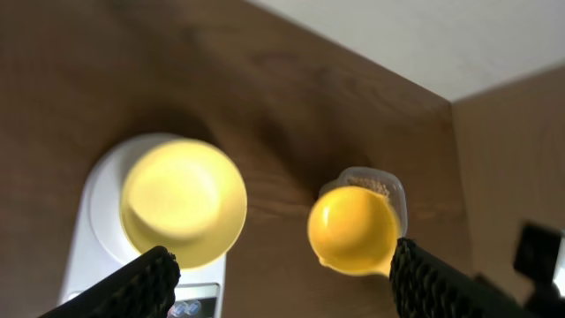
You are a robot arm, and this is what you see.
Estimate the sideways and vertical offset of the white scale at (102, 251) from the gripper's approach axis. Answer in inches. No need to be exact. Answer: Left: 7 in, down: 5 in
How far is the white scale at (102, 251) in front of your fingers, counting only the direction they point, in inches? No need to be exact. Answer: 5 in
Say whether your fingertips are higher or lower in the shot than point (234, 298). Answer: Higher
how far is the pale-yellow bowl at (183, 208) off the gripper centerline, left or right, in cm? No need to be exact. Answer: Left: 11 cm
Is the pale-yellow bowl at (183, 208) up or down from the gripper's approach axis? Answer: Down
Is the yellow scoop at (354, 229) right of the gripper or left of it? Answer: Right
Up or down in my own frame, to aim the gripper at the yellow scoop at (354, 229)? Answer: Down
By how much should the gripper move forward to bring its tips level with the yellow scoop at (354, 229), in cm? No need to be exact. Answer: 11 cm
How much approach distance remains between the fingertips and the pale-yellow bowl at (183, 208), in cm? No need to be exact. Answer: 18 cm
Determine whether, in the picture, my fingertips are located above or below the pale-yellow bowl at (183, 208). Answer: Below
